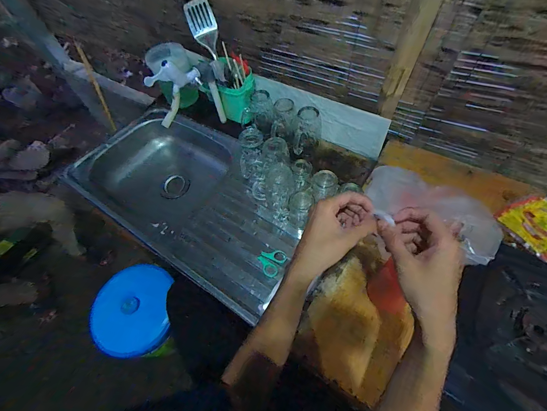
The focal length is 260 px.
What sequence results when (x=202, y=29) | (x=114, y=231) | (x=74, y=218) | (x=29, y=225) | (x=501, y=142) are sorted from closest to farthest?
1. (x=501, y=142)
2. (x=202, y=29)
3. (x=29, y=225)
4. (x=74, y=218)
5. (x=114, y=231)

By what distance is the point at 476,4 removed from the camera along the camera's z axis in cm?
50.2

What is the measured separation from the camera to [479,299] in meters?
0.524

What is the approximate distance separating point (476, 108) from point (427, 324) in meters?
0.607

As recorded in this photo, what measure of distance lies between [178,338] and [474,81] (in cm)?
100.5

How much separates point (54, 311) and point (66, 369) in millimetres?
519

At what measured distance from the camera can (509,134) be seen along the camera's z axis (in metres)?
0.642

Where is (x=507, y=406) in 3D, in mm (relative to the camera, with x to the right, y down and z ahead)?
(395, 338, 443)

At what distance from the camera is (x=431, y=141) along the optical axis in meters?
0.753

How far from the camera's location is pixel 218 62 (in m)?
0.835

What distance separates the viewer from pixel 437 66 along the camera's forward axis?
61.3 centimetres

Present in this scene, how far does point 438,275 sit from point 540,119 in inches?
22.96

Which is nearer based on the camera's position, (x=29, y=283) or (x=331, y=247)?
(x=331, y=247)

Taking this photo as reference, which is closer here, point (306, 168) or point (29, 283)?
point (306, 168)

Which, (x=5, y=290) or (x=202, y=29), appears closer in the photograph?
(x=202, y=29)

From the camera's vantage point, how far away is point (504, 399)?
44.8 cm

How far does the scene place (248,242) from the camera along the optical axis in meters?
0.669

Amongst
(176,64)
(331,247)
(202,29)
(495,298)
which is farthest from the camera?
(176,64)

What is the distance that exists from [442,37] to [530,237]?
18.94 inches

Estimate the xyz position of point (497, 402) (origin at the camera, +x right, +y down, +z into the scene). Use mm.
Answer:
(383, 336, 449)

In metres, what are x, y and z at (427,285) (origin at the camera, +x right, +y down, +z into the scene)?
(0.168, 0.087, 0.287)

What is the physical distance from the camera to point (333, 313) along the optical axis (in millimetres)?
536

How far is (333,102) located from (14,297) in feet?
5.358
